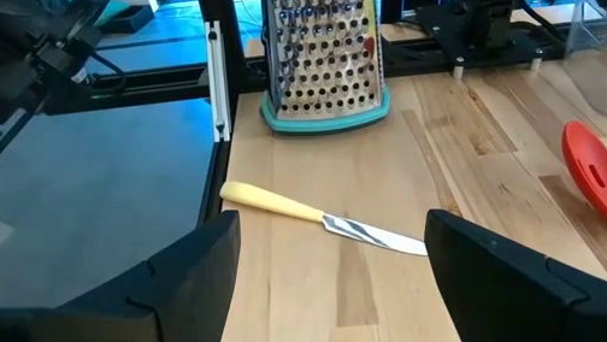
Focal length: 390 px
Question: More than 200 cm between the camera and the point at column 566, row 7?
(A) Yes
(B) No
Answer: B

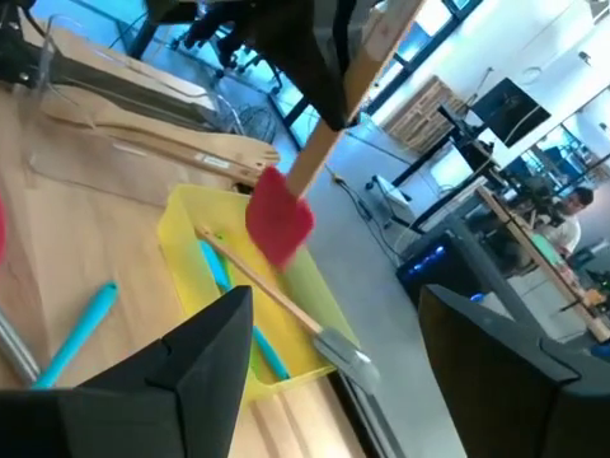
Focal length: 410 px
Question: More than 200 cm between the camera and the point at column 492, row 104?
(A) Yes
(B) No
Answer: A

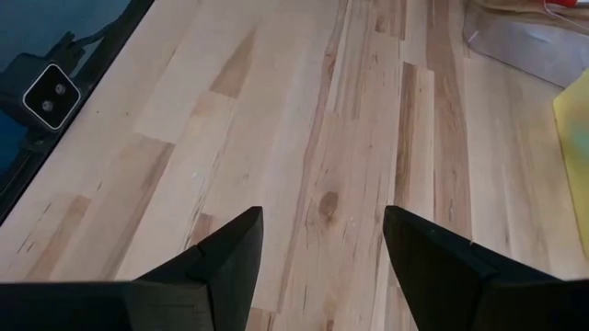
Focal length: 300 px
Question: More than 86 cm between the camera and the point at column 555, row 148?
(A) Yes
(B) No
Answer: B

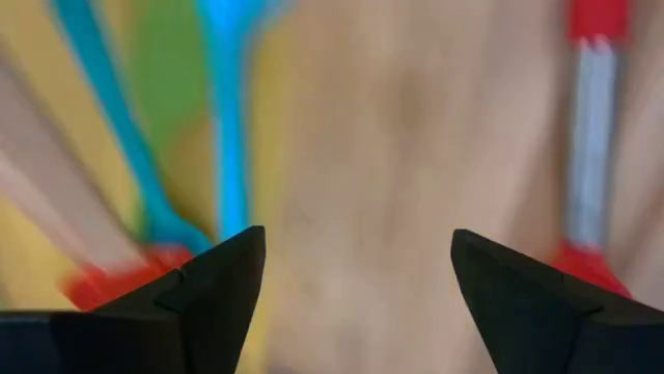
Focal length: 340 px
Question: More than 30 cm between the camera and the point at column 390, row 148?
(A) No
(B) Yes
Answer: A

